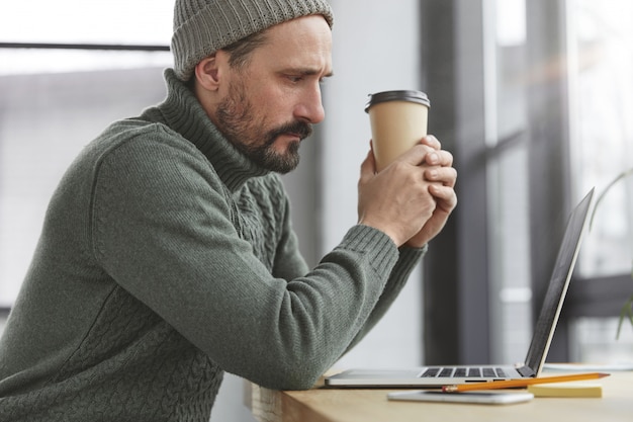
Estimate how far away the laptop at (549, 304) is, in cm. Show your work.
Opposite edges: (326, 386), (594, 194)
Real size parallel to the image plane ≈ 40.8 cm
Size in the image = √((594 - 326)² + (386 - 194)²) = 330 px
Focal length ≈ 790 px
Distance = focal length · real size / size in the image = 790 · 40.8 / 330 = 97.7 cm
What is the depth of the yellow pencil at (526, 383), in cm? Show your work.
Opposite edges: (441, 390), (608, 375)
Real size parallel to the image plane ≈ 17.4 cm
Size in the image = √((608 - 441)² + (390 - 375)²) = 168 px
Distance = focal length · real size / size in the image = 790 · 17.4 / 168 = 81.8 cm
